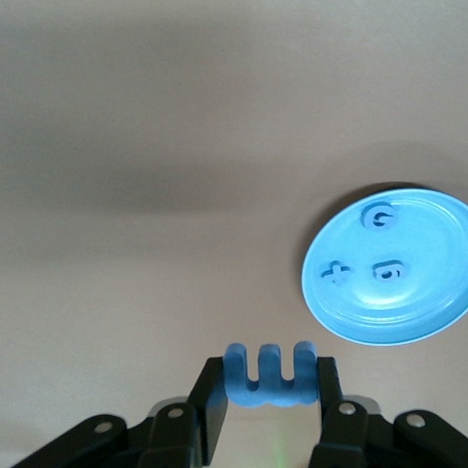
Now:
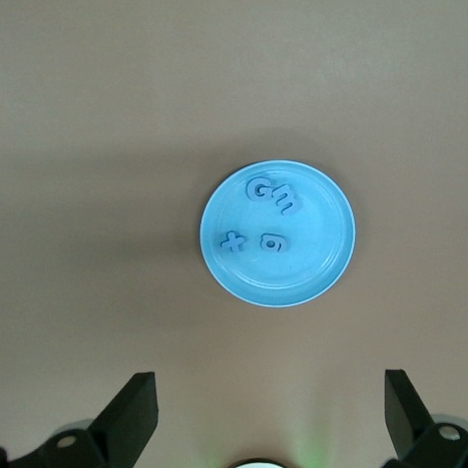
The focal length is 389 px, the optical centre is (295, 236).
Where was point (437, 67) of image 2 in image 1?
out of view
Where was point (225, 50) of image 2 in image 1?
[357, 36]
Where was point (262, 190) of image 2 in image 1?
[382, 219]
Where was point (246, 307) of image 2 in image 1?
[341, 338]
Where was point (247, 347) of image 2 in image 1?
hidden
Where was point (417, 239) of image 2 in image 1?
out of view
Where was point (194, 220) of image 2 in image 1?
[293, 249]
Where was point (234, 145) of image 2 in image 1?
[352, 162]
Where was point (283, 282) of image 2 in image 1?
[389, 316]
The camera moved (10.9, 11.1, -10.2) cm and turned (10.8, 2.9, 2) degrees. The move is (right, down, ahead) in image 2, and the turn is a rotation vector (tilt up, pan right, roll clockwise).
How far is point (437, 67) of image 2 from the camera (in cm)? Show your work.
Match in image 1: out of view, so can't triangulate
Depth by eye ≈ 46.8 cm
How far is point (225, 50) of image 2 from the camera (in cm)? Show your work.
Match in image 1: (357, 36)
Lens distortion: small
Corrected for the turn = (357, 36) rotated by (-10.8, -2.9, -2) degrees = (328, 121)
Disparity in x = 328 - 225 = 103 px
Pixels from centre = 328 - 295 = 33 px
Depth = (focal length * move right - pixels from centre * move ahead) / disparity = (389 * 10.9 - 33 * (-10.2)) / 103 = (4240.1 - (-336.6)) / 103 = 4576.7 / 103 = 44.4 cm
